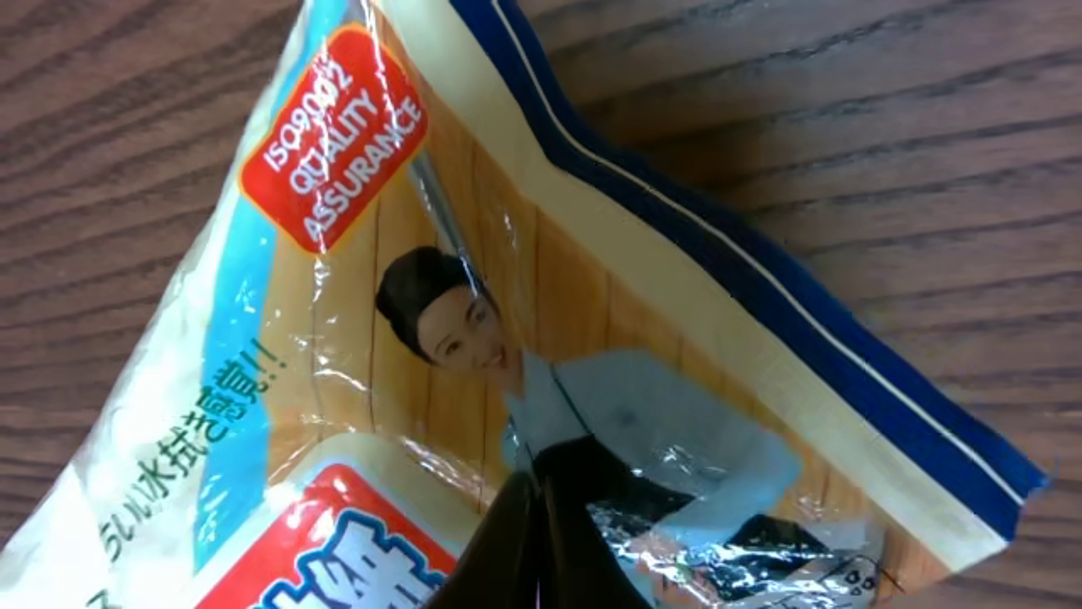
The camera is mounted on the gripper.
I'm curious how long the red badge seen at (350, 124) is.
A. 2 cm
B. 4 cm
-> B
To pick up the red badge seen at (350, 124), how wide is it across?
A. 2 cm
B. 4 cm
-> A
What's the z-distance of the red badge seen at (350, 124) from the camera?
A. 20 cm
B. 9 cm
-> B
